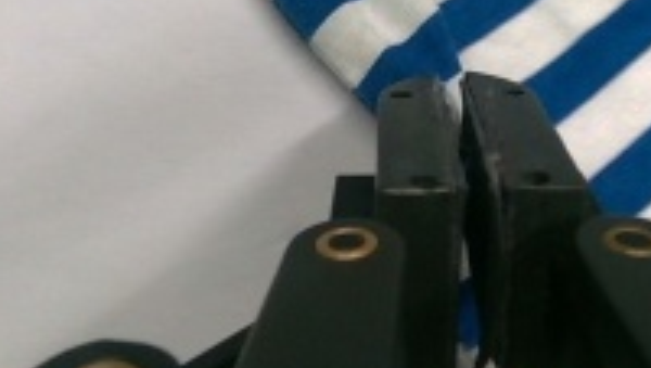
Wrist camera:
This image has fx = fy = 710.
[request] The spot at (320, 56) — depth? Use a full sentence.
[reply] The estimated depth of the spot at (320, 56) from the camera is 4 in.
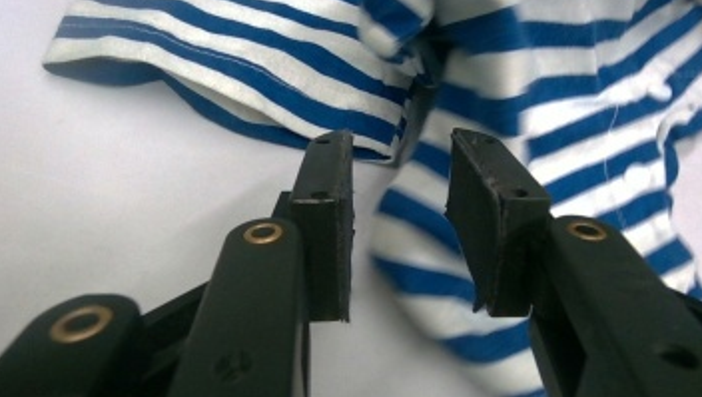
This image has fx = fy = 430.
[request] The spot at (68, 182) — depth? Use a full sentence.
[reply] The estimated depth of the spot at (68, 182) from the camera is 5 in.
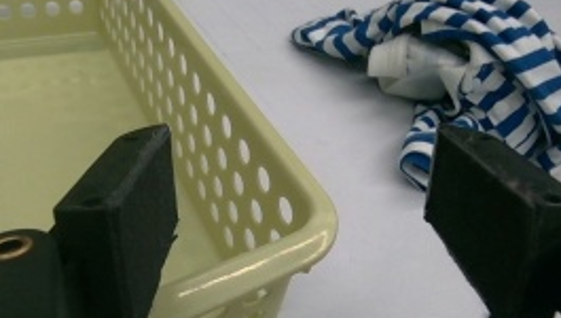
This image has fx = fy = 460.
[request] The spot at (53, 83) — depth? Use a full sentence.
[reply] The estimated depth of the spot at (53, 83) from the camera is 11 in.
